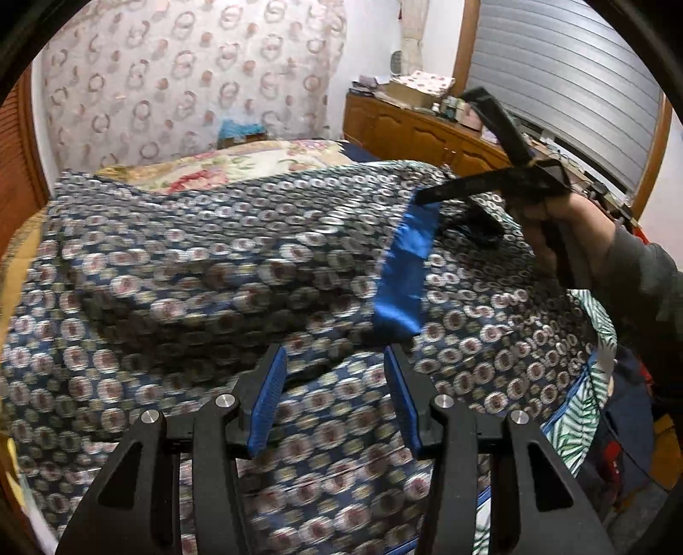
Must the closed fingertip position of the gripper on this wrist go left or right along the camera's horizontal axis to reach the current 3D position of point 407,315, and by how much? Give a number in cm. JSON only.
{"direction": "right", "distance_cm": 5.1}

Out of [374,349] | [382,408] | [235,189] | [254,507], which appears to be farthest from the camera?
[235,189]

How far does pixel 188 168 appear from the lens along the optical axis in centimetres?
95.8

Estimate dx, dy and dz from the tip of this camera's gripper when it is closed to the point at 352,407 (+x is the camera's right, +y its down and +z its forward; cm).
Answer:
(1.0, 3.5, 1.5)

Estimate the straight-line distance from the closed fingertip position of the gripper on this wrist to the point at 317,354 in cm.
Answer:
3.4

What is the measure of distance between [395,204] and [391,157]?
5.337 ft

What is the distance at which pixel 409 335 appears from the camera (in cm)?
17.7

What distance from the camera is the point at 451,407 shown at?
67 millimetres

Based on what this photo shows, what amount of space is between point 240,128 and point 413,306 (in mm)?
1880

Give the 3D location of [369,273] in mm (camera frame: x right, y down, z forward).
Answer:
(25, -11, 197)

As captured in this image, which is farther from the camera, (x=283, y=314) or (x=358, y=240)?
(x=358, y=240)

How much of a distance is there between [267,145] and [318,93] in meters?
0.901

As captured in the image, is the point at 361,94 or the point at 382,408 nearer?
the point at 382,408

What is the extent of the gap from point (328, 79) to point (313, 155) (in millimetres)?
1068

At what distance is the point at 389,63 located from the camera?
1.631 meters

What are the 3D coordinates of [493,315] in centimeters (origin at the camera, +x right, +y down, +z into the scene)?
(13.9, 2.4, 20.3)

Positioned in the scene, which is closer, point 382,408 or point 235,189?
point 382,408

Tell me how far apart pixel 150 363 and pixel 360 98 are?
2165 mm

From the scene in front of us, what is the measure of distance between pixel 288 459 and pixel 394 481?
60 mm

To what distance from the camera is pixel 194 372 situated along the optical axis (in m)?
0.138

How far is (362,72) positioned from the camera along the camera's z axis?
5.350 ft

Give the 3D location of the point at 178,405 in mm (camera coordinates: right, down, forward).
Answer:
(-92, 68, 124)

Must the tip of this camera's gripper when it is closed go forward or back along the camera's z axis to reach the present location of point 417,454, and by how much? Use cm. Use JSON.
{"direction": "back", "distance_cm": 7.3}

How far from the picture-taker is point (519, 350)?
0.595ft

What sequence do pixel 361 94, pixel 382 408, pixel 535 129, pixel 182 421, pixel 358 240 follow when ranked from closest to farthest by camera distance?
pixel 182 421 → pixel 382 408 → pixel 358 240 → pixel 535 129 → pixel 361 94

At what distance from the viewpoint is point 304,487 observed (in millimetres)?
110

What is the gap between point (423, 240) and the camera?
0.831ft
